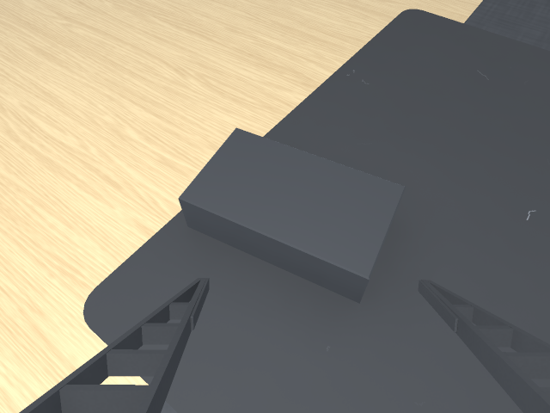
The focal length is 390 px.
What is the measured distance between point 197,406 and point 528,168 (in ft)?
0.816

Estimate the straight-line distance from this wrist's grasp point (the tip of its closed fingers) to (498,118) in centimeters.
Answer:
22.6

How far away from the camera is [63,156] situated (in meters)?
1.105

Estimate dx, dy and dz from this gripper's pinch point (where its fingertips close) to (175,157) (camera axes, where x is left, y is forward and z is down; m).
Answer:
(0.293, 0.948, -0.169)

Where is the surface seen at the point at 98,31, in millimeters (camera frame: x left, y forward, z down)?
(675, 1498, -668)

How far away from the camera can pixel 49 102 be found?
124.6cm

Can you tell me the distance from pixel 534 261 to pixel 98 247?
90.6 cm

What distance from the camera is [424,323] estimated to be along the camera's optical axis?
0.652 feet

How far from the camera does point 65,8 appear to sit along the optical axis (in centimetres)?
160.7

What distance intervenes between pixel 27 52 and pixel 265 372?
165.0cm

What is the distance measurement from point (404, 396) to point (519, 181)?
0.161m

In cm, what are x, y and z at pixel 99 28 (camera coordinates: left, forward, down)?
(67.6, 150.9, -68.3)

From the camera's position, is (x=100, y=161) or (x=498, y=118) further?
(x=100, y=161)

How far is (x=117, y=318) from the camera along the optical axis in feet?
0.662

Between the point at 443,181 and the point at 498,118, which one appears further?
the point at 498,118

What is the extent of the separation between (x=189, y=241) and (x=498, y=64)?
0.294 meters

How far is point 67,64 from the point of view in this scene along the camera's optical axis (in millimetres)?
1371

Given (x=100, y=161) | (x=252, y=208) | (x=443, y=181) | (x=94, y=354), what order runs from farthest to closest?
(x=100, y=161) → (x=94, y=354) → (x=443, y=181) → (x=252, y=208)

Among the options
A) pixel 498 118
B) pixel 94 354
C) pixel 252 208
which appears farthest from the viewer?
pixel 94 354

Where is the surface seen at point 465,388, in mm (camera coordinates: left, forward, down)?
(-88, 181, 84)

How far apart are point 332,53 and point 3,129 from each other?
1.087 m

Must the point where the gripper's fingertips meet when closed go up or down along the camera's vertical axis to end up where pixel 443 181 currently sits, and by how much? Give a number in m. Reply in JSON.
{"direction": "up", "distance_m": 0.047}

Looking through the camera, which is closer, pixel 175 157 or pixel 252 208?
pixel 252 208

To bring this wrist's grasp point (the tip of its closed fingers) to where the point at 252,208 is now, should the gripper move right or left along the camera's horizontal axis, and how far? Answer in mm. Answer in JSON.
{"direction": "left", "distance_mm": 27}

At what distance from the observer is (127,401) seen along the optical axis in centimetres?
8.6

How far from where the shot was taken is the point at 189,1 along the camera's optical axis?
163.2 centimetres

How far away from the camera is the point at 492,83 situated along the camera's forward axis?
12.41 inches
